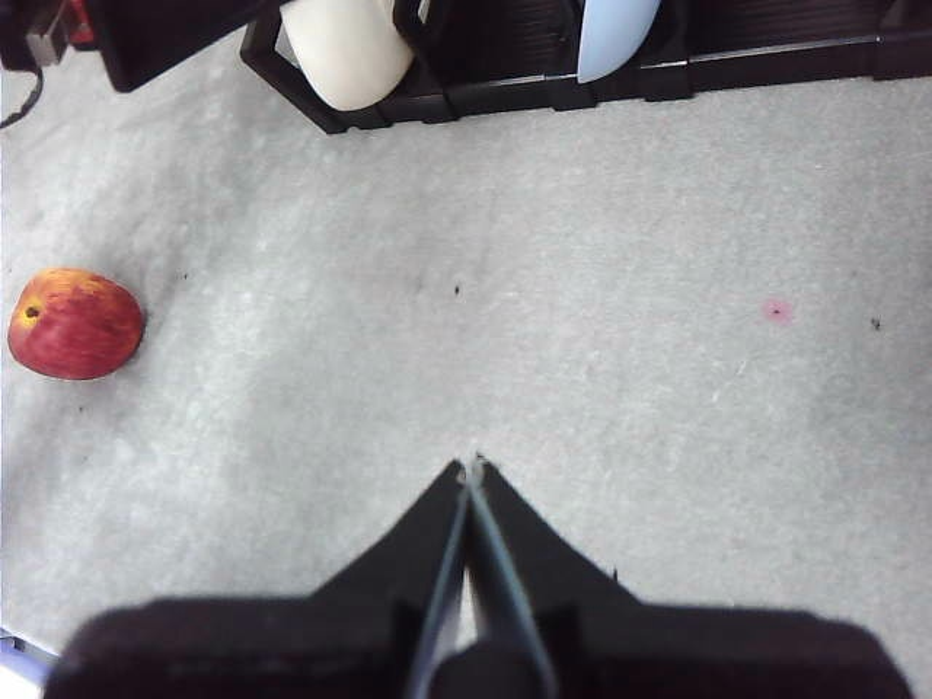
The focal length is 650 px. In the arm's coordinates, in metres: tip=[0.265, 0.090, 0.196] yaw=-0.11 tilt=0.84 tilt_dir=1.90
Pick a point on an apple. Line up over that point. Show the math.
Apple: at (73, 325)
Where the gripper would land: (663, 561)
Offset right in the picture ≈ -0.333 m
Offset up in the picture ≈ 0.141 m
Picture right, in the arm's axes = (cos(yaw), sin(yaw)) = (cos(-0.11), sin(-0.11)) = (0.994, -0.110)
Picture up, in the arm's axes = (-sin(yaw), cos(yaw)) = (0.110, 0.994)
Move = offset right × picture right + offset up × picture up = -0.333 × (0.994, -0.110) + 0.141 × (0.110, 0.994) = (-0.315, 0.177) m
Goal = tip + move = (0.265, 0.090) + (-0.315, 0.177) = (-0.050, 0.267) m
Distance to move = √((-0.315)² + 0.177²) = 0.361 m
Lined up to begin with (within 0.02 m)? 0.361 ≥ 0.02, so no
